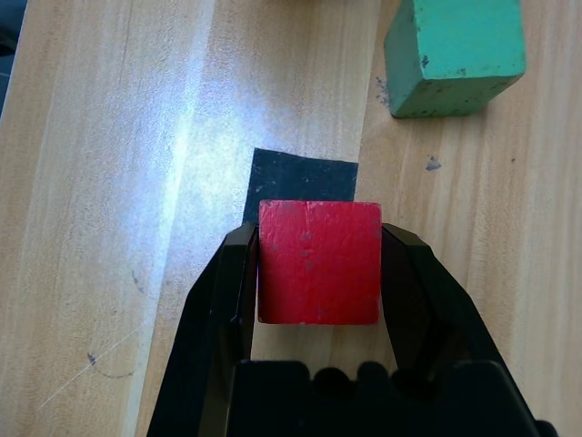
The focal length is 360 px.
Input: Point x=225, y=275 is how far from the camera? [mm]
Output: About 94 millimeters from the camera.
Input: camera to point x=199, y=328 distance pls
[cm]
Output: Looks like 8.0 centimeters.
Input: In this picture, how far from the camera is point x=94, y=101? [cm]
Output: Depth: 17.2 centimeters.
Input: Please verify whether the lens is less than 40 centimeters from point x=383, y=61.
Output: Yes.
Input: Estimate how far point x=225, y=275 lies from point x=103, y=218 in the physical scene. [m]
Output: About 0.100 meters, straight-line.
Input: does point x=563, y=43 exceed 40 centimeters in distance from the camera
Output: No.
